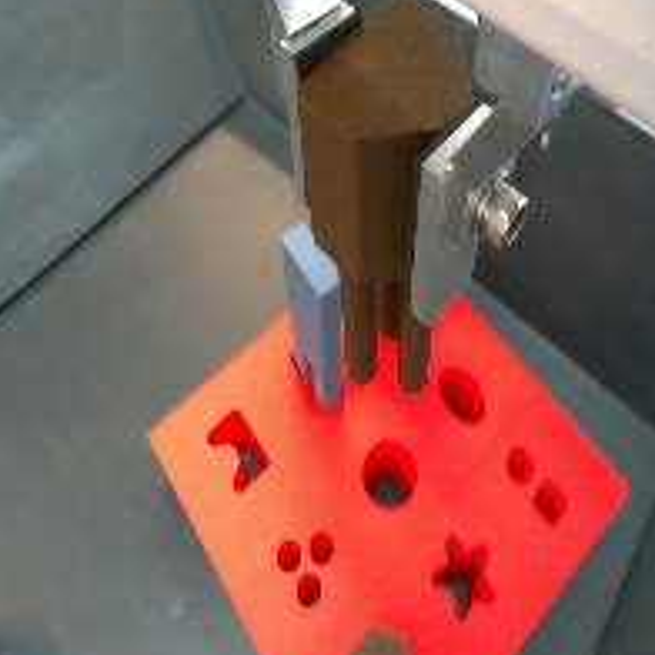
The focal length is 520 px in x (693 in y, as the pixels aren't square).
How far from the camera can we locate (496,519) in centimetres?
32.8

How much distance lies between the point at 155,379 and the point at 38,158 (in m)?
0.19

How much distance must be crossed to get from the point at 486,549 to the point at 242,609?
5.99 inches

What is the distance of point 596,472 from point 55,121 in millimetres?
501

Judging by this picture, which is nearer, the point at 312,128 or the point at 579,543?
the point at 312,128

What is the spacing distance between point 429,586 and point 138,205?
382 mm

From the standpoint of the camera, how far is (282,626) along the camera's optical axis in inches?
12.07

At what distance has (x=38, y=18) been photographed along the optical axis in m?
0.48

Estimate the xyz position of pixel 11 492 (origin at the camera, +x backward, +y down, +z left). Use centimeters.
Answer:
(-39.9, 9.3, 23.6)

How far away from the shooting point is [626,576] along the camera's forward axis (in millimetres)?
357

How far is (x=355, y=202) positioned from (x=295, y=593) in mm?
235

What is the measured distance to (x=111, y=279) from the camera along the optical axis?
1.576 ft

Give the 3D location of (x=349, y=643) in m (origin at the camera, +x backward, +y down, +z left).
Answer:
(-0.302, 0.138, -0.013)

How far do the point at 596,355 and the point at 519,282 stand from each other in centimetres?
7.5

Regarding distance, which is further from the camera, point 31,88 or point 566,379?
point 31,88

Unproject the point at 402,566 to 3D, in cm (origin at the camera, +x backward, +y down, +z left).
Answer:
(-31.9, 11.1, -4.7)

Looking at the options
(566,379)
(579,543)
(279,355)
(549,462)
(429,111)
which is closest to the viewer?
(429,111)

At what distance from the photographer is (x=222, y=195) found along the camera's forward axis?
1.705 ft

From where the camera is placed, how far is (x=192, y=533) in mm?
382

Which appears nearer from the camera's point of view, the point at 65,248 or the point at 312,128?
the point at 312,128

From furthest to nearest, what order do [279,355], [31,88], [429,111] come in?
[31,88] → [279,355] → [429,111]

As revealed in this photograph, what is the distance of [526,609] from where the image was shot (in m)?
0.30

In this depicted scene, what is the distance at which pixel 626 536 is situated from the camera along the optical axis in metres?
0.37
